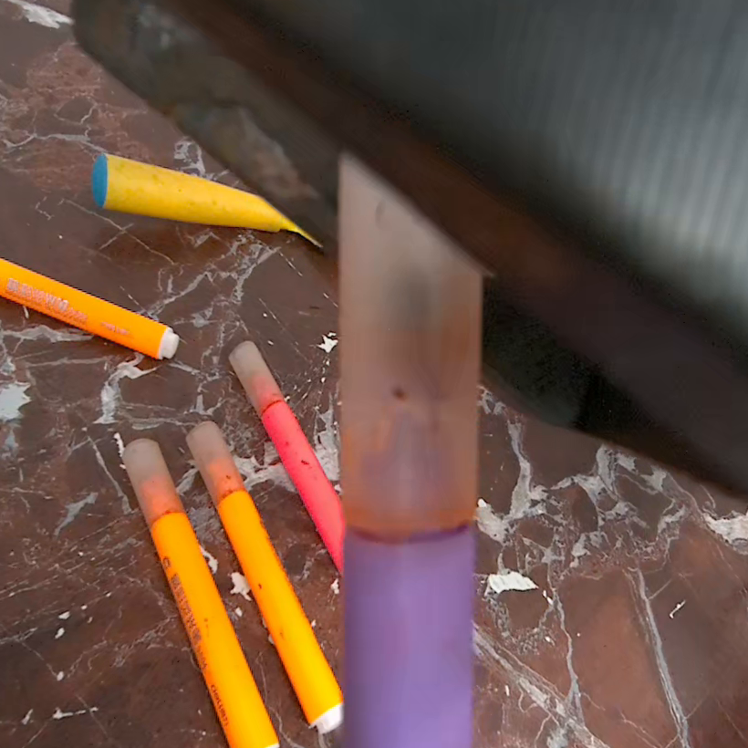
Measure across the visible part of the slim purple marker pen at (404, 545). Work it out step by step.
True size ≈ 1.3 cm
Opposite edges: (345, 545), (473, 545)
Apparent size = 473 − 345 = 128 px
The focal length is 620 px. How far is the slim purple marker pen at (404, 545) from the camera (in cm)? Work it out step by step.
Depth = focal length × true size ÷ apparent size = 620 × 1.3 ÷ 128 = 6.3 cm
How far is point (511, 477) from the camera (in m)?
0.350
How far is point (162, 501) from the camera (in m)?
0.253
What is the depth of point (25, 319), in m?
0.287
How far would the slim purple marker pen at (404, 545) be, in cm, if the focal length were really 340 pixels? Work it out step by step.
Depth = focal length × true size ÷ apparent size = 340 × 1.3 ÷ 128 = 3.5 cm
